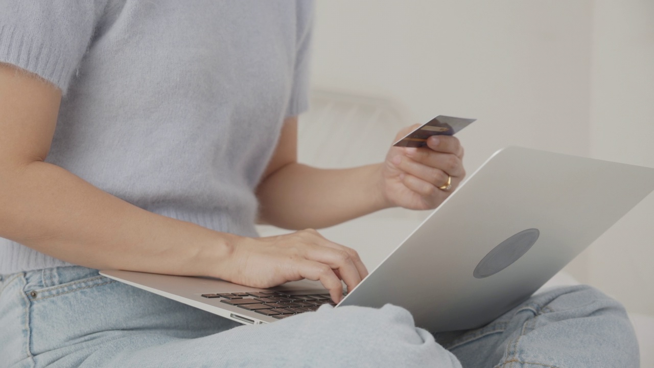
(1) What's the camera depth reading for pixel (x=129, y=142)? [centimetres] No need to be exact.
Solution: 86
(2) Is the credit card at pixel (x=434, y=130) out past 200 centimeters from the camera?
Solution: Nope.
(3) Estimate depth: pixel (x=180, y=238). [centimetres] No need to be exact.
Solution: 81
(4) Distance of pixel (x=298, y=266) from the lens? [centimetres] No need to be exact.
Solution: 79
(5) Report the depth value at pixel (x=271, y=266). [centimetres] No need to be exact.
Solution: 81
